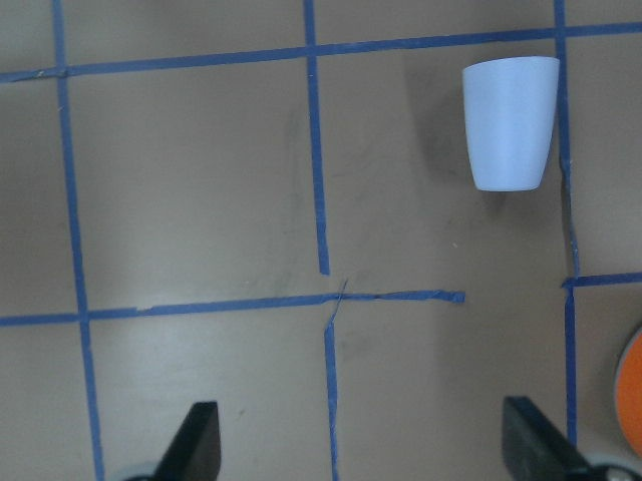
What's the z-distance of pixel (84, 206) from the camera? about 18.0 inches
distance pixel (415, 429) and pixel (522, 345) about 5.3 inches
How far is pixel (609, 100) from me, looking through this camera? about 17.4 inches
What is the distance between the camera and pixel (340, 41)? about 17.3 inches
What's the z-distance of pixel (428, 407) from the camera? about 18.3 inches
Give the depth of pixel (415, 429) relative to the camera. about 18.4 inches
